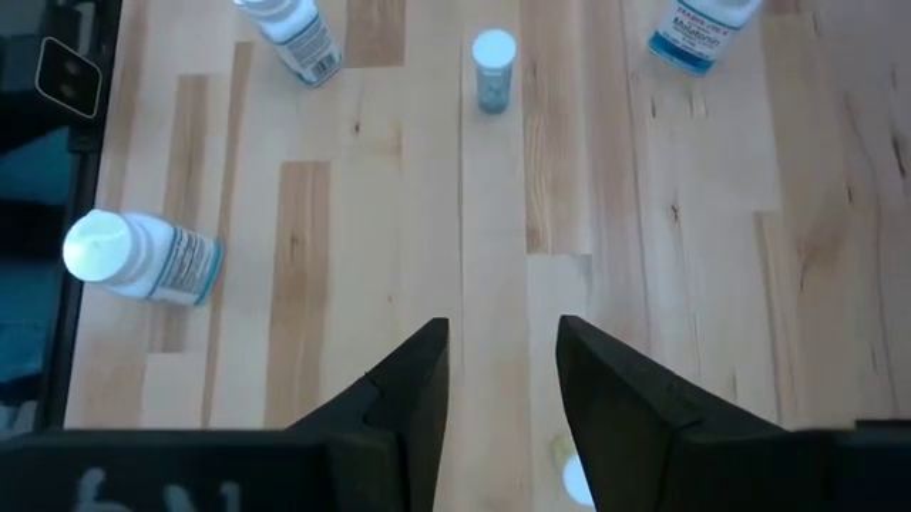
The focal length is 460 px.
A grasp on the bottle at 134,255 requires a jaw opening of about 4.7 cm.
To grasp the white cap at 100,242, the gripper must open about 3.9 cm.
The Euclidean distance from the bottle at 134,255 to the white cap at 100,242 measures 1.7 cm.
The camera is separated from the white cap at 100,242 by 24.6 cm.
